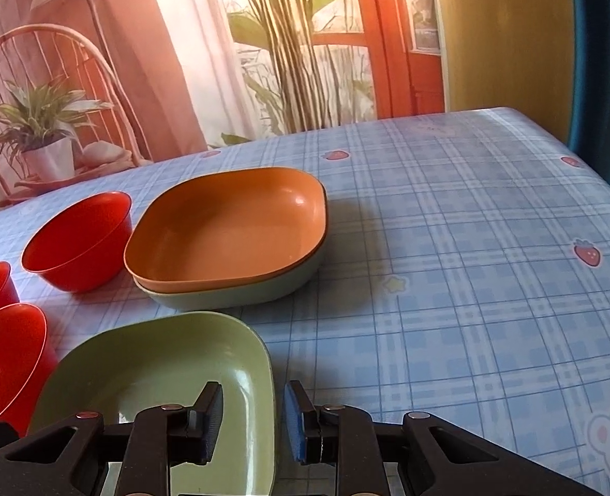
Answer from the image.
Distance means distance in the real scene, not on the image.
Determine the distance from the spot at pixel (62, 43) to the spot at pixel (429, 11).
About 0.57 meters
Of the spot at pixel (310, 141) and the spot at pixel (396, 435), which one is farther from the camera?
The spot at pixel (310, 141)
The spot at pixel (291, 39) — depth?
About 0.51 meters
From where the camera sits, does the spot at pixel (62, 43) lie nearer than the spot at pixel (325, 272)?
No
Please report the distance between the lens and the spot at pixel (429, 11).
About 0.45 meters
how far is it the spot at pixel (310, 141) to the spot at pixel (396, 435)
About 0.43 meters
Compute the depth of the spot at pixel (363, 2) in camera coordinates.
About 0.46 meters
